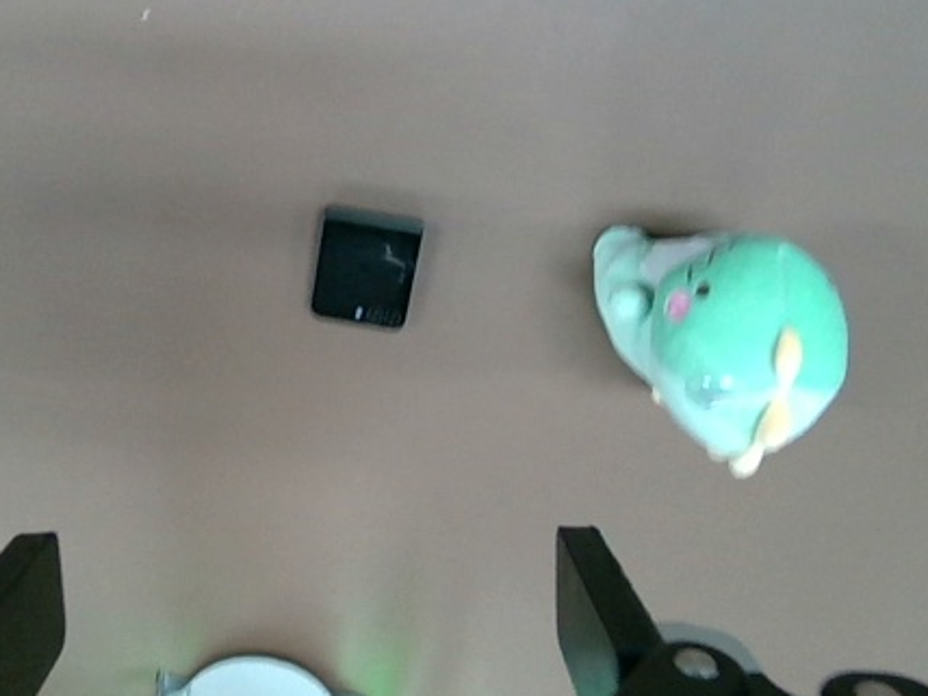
if the hand moves 20 inches straight ahead, does it still fall short of the green plush toy
(yes/no)
No
So is the green plush toy left of the fingers, or right of them?
right
